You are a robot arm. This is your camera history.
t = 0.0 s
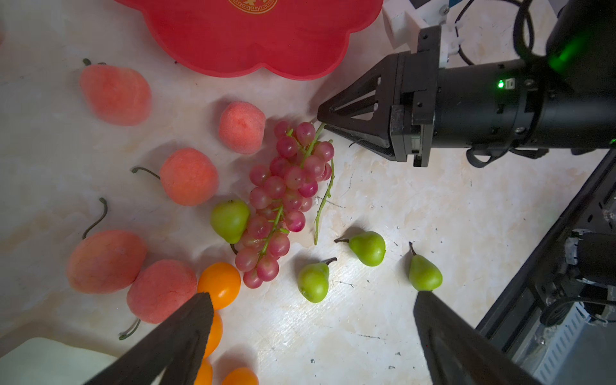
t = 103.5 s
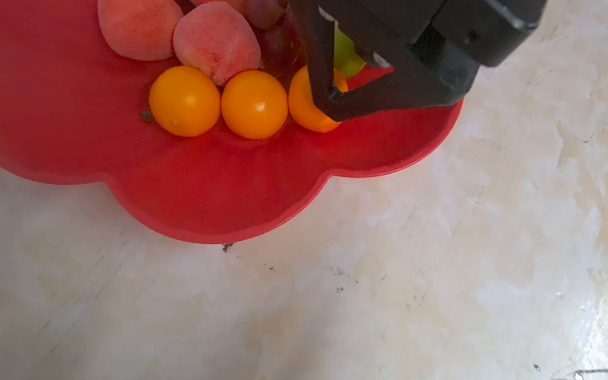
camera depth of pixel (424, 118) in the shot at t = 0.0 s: 5.2 in
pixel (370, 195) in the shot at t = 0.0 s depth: 9.5 in
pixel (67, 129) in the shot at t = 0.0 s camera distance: 6.8 in
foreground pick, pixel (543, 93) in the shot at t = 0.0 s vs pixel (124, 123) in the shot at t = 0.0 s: Pixel (543, 93) in the shot at t = 0.0 s
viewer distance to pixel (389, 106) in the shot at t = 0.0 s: 6.3 in
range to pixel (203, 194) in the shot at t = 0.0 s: 6.6 in
